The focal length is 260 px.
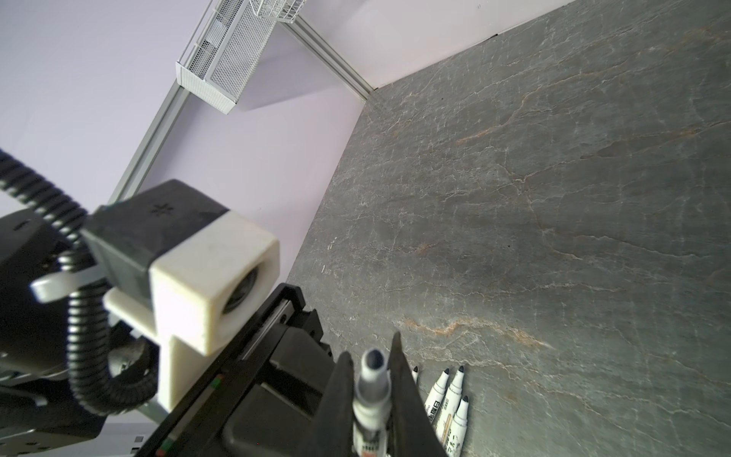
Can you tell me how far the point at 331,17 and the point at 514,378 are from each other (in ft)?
2.398

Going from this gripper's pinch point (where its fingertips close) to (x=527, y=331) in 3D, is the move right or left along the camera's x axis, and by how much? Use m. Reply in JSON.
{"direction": "right", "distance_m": 0.149}

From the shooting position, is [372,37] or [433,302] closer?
[433,302]

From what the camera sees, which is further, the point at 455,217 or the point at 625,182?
the point at 455,217

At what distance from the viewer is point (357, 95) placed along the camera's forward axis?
0.774 m

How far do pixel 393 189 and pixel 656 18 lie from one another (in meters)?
0.362

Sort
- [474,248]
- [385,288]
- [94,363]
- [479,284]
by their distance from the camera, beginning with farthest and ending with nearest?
[385,288], [474,248], [479,284], [94,363]

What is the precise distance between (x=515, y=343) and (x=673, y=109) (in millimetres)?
238

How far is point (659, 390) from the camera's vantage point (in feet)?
0.567

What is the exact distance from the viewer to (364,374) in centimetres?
7.2

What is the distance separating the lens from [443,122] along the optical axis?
45.2cm

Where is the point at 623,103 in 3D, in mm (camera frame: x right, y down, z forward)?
(251, -108, 254)

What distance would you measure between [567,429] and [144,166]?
74.6 cm

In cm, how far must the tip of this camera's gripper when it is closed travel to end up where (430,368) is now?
24.4

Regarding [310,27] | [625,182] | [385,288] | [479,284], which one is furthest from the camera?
[310,27]

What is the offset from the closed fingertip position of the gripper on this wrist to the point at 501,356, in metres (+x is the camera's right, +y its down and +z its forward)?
(0.129, 0.074, 0.156)

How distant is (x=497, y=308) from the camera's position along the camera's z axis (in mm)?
270

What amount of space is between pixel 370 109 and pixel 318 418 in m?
0.720

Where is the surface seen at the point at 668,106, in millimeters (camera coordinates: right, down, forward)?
(264, -94, 226)

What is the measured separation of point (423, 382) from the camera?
0.300 meters

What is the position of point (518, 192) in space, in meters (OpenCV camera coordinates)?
(0.174, -0.030, 0.300)

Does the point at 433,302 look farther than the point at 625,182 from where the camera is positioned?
Yes

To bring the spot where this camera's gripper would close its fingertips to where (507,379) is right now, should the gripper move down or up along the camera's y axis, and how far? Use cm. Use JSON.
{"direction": "down", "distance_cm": 8.9}

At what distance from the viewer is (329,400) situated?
71mm

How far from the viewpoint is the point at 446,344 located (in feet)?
0.972

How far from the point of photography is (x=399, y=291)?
1.247 ft

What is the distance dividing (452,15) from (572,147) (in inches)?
13.50
